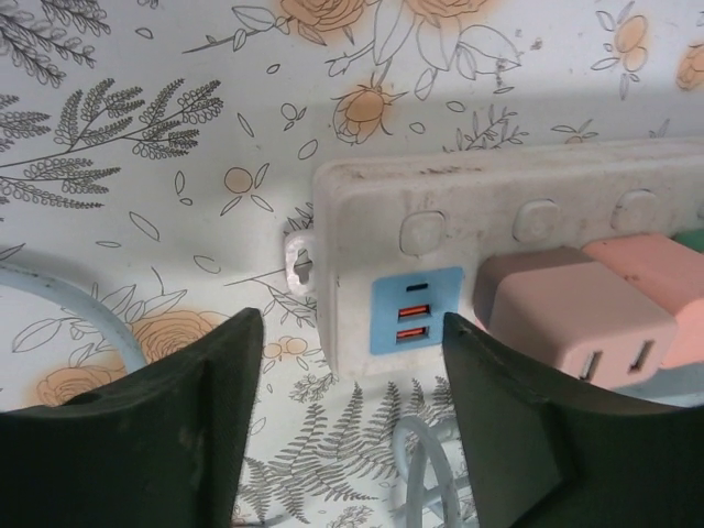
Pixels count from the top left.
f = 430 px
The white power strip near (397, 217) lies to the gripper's right.
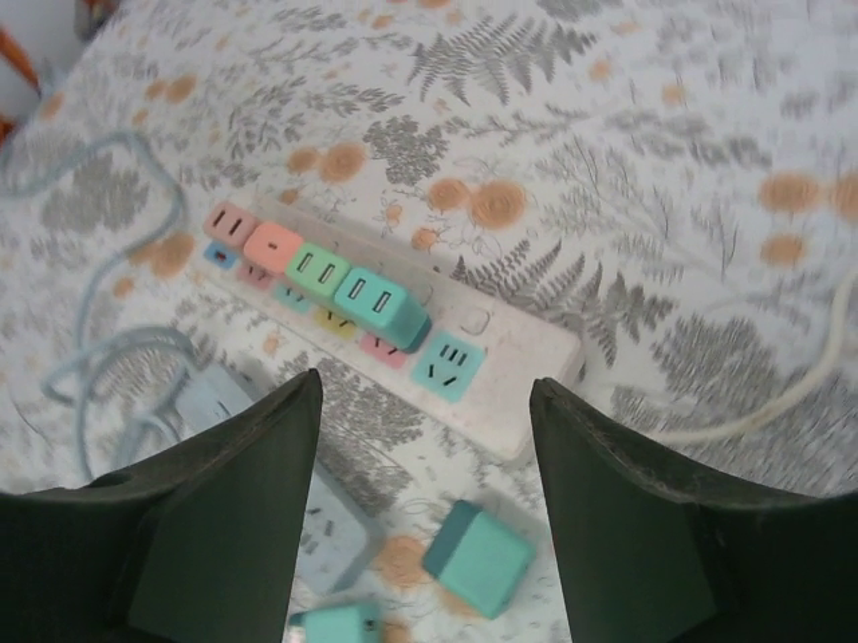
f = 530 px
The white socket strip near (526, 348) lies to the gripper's right.
